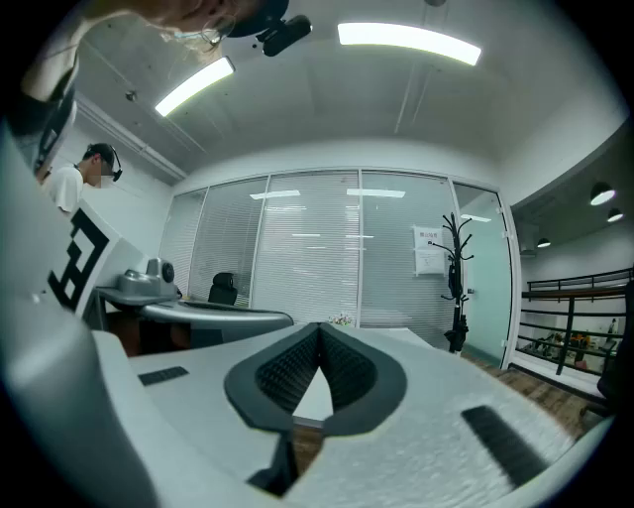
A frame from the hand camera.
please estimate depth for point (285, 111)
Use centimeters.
around 193 cm
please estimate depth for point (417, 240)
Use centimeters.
around 127 cm
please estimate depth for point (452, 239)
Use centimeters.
around 120 cm
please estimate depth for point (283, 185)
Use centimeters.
around 168 cm
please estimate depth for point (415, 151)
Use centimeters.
around 147 cm
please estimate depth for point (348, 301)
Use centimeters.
around 130 cm
